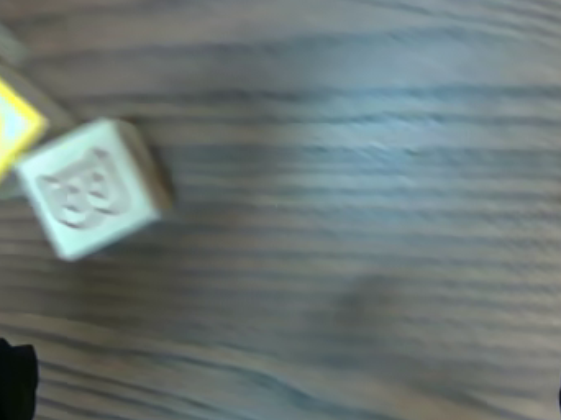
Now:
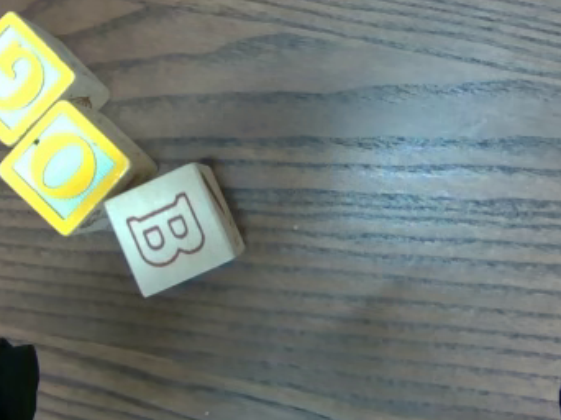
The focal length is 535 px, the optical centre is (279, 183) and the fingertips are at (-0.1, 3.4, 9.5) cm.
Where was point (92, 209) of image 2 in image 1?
[6, 171]
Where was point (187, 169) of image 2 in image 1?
[104, 125]
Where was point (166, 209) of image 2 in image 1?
[84, 168]
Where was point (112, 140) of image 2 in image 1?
[22, 96]
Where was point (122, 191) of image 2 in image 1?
[37, 151]
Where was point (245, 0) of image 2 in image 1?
out of view
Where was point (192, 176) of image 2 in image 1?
[110, 132]
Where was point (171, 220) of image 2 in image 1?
[89, 180]
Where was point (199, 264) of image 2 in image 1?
[121, 225]
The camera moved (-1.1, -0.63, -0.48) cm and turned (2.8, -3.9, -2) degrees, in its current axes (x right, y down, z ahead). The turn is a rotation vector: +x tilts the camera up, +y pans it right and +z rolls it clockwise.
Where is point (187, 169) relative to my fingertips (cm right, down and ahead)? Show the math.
Same point in image 1: (104, 125)
Lens distortion: small
With the camera's turn undone = (104, 125) rotated by (-2.8, 3.9, 2) degrees = (146, 147)
Disparity in x = 146 - 187 = -41 px
Pixels from centre = 146 - 279 = -133 px
Depth = (focal length · move right - pixels from centre · move ahead) / disparity = (535 · (-1.1) - (-133) · (-0.48)) / (-41) = (-588.5 - 63.84) / (-41) = -652.34 / (-41) = 15.9 cm
Right of the camera = (x - centre x) · depth / focal length = (187 - 279) · 15.9 / 535 = -2.7 cm
Down from the camera = (y - centre y) · depth / focal length = (169 - 183) · 15.9 / 535 = -0.4 cm
From the fingertips = (right, down, depth) - fingertips = (-2.7, -0.4, 15.9) - (-0.1, 3.4, 9.5) = (-2.6, -3.8, 6.4) cm
Between the fingers? no
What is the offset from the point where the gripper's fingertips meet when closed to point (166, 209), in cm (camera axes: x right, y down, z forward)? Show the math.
Same point in image 1: (84, 168)
Lens distortion: small
With the camera's turn undone = (84, 168) rotated by (-2.8, 3.9, 2) degrees = (125, 188)
Disparity in x = 125 - 166 = -41 px
Pixels from centre = 125 - 279 = -154 px
Depth = (focal length · move right - pixels from centre · move ahead) / disparity = (535 · (-1.1) - (-154) · (-0.48)) / (-41) = (-588.5 - 73.92) / (-41) = -662.42 / (-41) = 16.2 cm
Right of the camera = (x - centre x) · depth / focal length = (166 - 279) · 16.2 / 535 = -3.4 cm
Down from the camera = (y - centre y) · depth / focal length = (209 - 183) · 16.2 / 535 = 0.8 cm
From the fingertips = (right, down, depth) - fingertips = (-3.4, 0.8, 16.2) - (-0.1, 3.4, 9.5) = (-3.3, -2.6, 6.7) cm
Between the fingers? no
